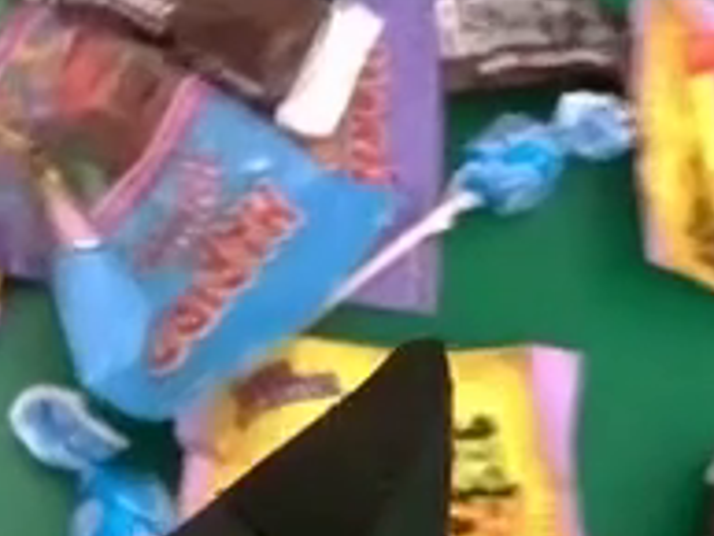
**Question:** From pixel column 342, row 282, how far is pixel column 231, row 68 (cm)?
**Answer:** ~4.8 centimetres

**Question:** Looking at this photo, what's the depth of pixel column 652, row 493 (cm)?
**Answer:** About 24.6 centimetres.

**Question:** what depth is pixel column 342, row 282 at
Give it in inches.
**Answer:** I'd estimate 8.8 inches.

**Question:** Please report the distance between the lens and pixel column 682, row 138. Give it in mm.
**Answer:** Roughly 269 millimetres.

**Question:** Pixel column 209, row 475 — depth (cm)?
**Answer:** Somewhere near 20.6 centimetres.

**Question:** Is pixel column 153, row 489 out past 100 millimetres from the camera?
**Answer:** Yes.

